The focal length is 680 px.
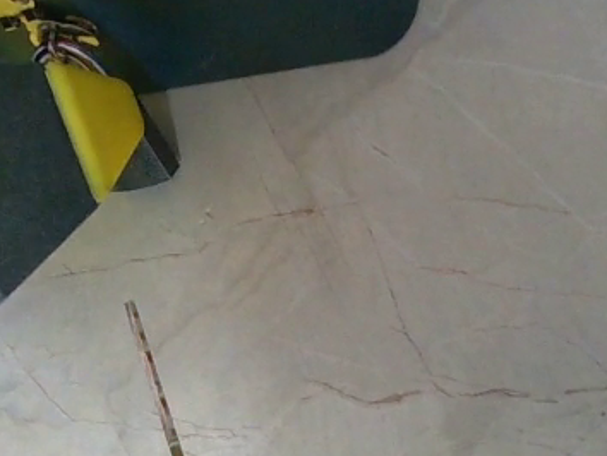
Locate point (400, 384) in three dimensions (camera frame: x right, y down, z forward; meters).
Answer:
(0.022, 0.036, 0.156)

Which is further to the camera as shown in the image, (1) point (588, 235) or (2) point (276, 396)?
(2) point (276, 396)

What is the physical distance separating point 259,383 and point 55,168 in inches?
2.97

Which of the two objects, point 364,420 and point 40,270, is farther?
point 40,270

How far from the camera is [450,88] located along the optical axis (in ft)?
0.56

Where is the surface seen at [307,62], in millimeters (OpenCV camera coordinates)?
(0, -45, 191)

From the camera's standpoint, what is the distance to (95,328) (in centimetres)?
21.4

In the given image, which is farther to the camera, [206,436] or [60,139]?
[206,436]

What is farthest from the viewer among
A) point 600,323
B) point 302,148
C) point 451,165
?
point 302,148

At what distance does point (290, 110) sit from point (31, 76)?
72mm

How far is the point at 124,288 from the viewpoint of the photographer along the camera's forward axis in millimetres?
211

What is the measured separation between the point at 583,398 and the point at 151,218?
0.13 meters

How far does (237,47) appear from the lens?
0.608 feet

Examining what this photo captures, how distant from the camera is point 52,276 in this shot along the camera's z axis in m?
0.23

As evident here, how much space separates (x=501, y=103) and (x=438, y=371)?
0.06m

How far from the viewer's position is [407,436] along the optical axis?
152 mm

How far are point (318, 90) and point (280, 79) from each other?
14 millimetres

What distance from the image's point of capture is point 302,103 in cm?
19.2

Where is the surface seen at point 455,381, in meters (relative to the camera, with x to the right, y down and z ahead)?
(0.033, 0.034, 0.150)

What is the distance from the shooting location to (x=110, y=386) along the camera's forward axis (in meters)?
0.20

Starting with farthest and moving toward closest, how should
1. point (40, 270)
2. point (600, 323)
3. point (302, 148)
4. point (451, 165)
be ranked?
point (40, 270), point (302, 148), point (451, 165), point (600, 323)

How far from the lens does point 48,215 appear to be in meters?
0.15

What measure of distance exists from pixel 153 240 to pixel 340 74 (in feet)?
0.25
